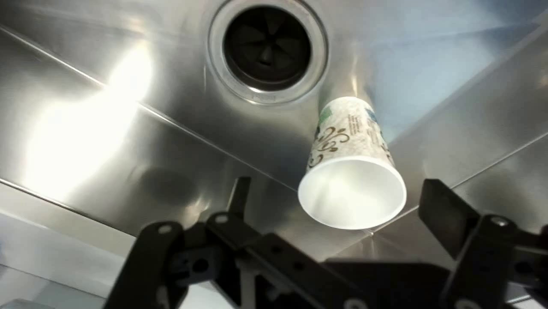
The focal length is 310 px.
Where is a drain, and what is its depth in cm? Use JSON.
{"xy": [268, 47], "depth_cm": 32.2}
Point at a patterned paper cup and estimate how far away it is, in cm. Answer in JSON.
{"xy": [348, 142], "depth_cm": 25.7}
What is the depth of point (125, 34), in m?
0.312
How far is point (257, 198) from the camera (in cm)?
40.6
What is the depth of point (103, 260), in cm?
26.3
